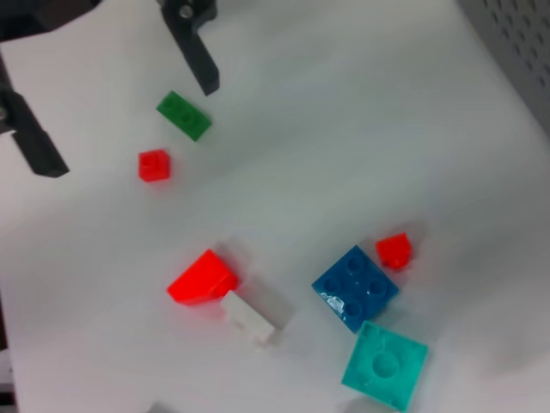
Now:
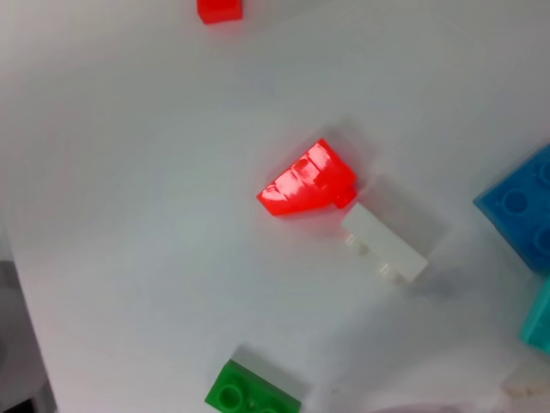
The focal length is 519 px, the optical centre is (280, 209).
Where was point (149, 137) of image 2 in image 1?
[106, 256]
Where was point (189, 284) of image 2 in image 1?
[125, 356]
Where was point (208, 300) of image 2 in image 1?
[137, 368]
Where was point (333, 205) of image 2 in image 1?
[222, 295]
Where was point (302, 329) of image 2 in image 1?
[200, 386]
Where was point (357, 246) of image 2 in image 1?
[232, 320]
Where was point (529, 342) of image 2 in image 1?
[342, 382]
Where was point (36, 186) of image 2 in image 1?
[31, 293]
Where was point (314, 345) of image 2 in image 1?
[208, 397]
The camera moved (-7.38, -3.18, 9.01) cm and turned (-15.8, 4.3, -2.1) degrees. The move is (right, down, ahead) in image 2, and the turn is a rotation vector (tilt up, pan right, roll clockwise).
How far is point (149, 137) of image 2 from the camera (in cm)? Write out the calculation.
Same point in image 1: (106, 256)
Lens distortion: small
Corrected for the turn = (106, 256) rotated by (15.8, -4.3, 2.1) degrees = (59, 103)
Disparity in x = 59 - 149 = -90 px
Pixels from centre = 59 - 280 = -221 px
Depth = (focal length * move right - pixels from centre * move ahead) / disparity = (519 * (-7.38) - (-221) * 9.01) / (-90) = (-3830.22 - (-1991.21)) / (-90) = -1839.01 / (-90) = 20.4 cm
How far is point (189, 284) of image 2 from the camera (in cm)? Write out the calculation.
Same point in image 1: (125, 356)
Lens distortion: small
Corrected for the turn = (125, 356) rotated by (15.8, -4.3, 2.1) degrees = (85, 205)
Disparity in x = 85 - 189 = -104 px
Pixels from centre = 85 - 280 = -195 px
Depth = (focal length * move right - pixels from centre * move ahead) / disparity = (519 * (-7.38) - (-195) * 9.01) / (-104) = (-3830.22 - (-1756.95)) / (-104) = -2073.27 / (-104) = 19.9 cm
